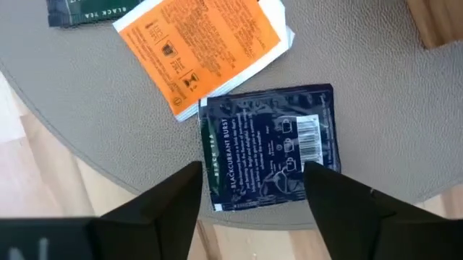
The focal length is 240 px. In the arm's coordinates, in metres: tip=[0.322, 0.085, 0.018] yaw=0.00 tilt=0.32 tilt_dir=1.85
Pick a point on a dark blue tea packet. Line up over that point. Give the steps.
Dark blue tea packet: at (269, 127)
Going straight down, the gripper lands at: (255, 168)
Offset right in the image ≈ 0.007 m
Offset up in the image ≈ 0.021 m
Image right, in the arm's axes = (cos(yaw), sin(yaw)) = (cos(0.00), sin(0.00)) = (1.000, 0.000)
Image up, in the arm's axes = (-sin(yaw), cos(yaw)) = (0.000, 1.000)
Move = offset right * image right + offset up * image up = 0.007 * (1.000, 0.000) + 0.021 * (0.000, 1.000) = (0.007, 0.021) m
Goal = tip + move = (0.322, 0.085) + (0.007, 0.021) = (0.329, 0.106) m
Distance to move = sqrt(0.007^2 + 0.021^2) = 0.022 m
Lined up before the move (within 0.02 m)? 0.022 >= 0.02, so no
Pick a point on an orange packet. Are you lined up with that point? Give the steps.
Orange packet: at (197, 40)
Going straight down, the gripper lands at: (255, 168)
Offset right in the image ≈ -0.031 m
Offset up in the image ≈ 0.068 m
Image right, in the arm's axes = (cos(yaw), sin(yaw)) = (cos(0.00), sin(0.00)) = (1.000, 0.000)
Image up, in the arm's axes = (-sin(yaw), cos(yaw)) = (0.000, 1.000)
Move = offset right * image right + offset up * image up = -0.031 * (1.000, 0.000) + 0.068 * (0.000, 1.000) = (-0.031, 0.068) m
Goal = tip + move = (0.322, 0.085) + (-0.031, 0.068) = (0.291, 0.153) m
Distance to move = sqrt((-0.031)^2 + 0.068^2) = 0.075 m
Lined up (within 0.02 m)? 0.075 >= 0.02, so no
